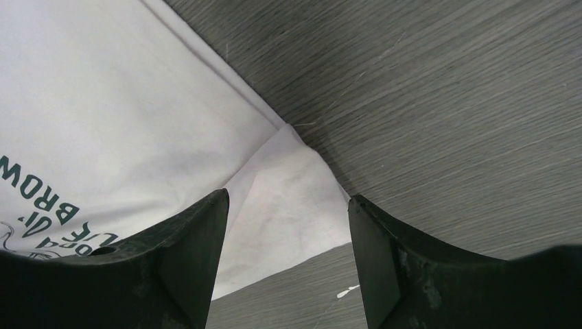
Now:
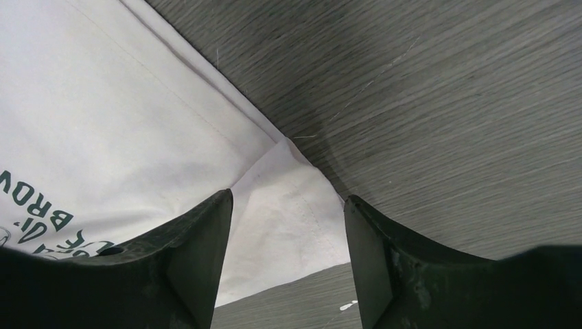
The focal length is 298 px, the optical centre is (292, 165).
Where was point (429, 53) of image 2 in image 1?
[413, 46]
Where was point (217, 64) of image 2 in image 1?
[226, 57]
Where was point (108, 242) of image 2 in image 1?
[112, 235]
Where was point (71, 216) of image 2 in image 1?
[77, 209]
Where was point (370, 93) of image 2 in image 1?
[363, 83]
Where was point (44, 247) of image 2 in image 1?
[49, 240]
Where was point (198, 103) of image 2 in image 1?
[207, 94]
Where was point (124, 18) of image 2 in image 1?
[143, 17]
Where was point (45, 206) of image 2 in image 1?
[52, 199]
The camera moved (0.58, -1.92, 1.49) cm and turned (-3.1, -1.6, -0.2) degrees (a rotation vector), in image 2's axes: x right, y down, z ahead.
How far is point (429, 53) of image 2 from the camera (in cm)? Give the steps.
In image 1: (413, 46)
Lens distortion: small
Without the rotation = (413, 46) rotated by (3.1, 1.6, 0.2) degrees = (426, 26)
Parallax in y = 26 − 53 = -27 px
Pixels from centre = 26 − 165 = -139 px
Depth = (focal length × move down − pixels from centre × move ahead) ÷ parallax = (298 × (-1.92) − (-139) × 1.49) ÷ (-27) = (-572.16 − (-207.11)) ÷ (-27) = -365.05 ÷ (-27) = 13.5 cm
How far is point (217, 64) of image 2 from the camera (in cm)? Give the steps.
In image 1: (226, 57)
Lens distortion: small
Without the rotation = (226, 57) rotated by (3.1, 1.6, 0.2) degrees = (234, 39)
Parallax in y = 39 − 64 = -25 px
Pixels from centre = 39 − 165 = -126 px
Depth = (focal length × move down − pixels from centre × move ahead) ÷ parallax = (298 × (-1.92) − (-126) × 1.49) ÷ (-25) = (-572.16 − (-187.74)) ÷ (-25) = -384.42 ÷ (-25) = 15.4 cm
